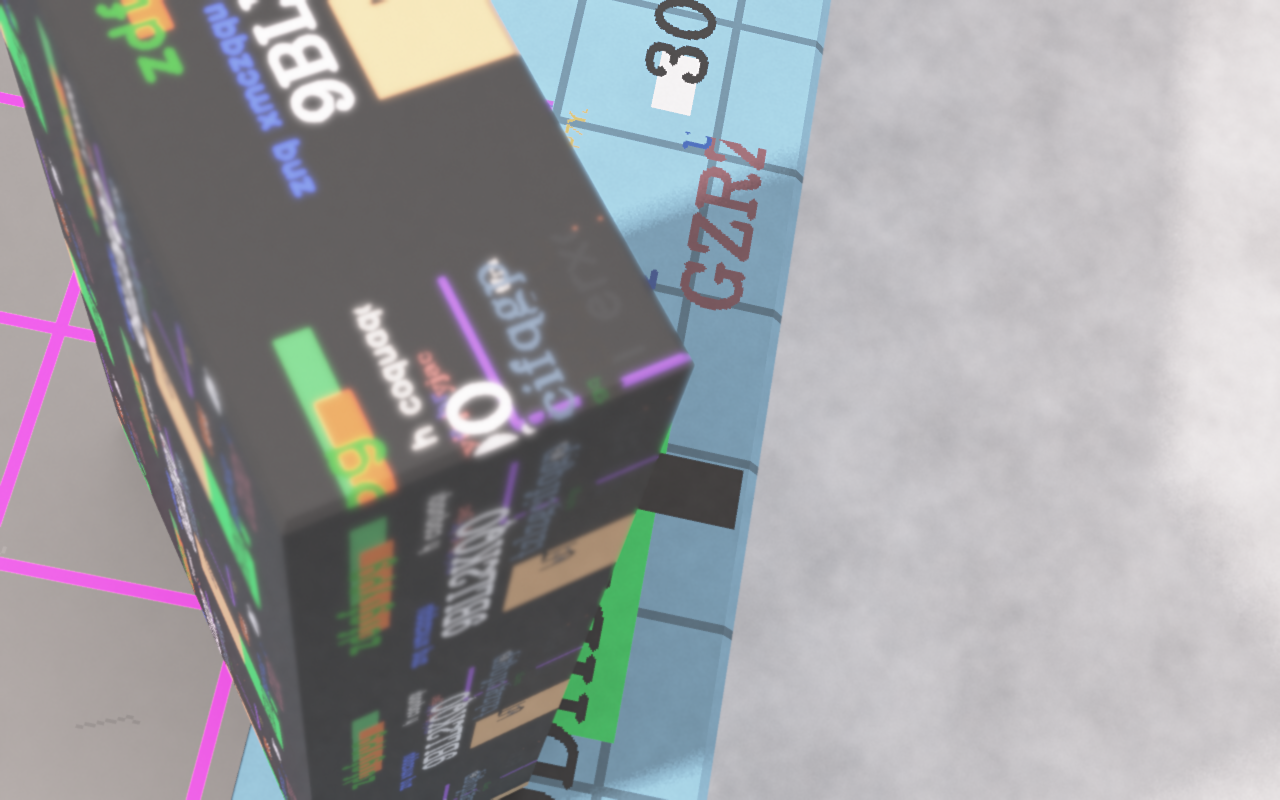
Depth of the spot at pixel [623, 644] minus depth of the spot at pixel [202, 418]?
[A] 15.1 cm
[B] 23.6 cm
[A]
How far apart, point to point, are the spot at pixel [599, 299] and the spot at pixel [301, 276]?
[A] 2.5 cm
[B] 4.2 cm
[A]
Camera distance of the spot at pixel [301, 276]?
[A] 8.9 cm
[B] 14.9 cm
[B]
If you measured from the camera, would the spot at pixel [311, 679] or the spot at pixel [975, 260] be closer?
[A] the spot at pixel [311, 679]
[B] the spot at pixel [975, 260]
[A]
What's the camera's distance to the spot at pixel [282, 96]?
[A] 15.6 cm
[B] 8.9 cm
[A]
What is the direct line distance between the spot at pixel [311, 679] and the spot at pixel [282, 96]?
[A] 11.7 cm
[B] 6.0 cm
[B]
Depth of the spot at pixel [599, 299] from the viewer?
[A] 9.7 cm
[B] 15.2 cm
[B]
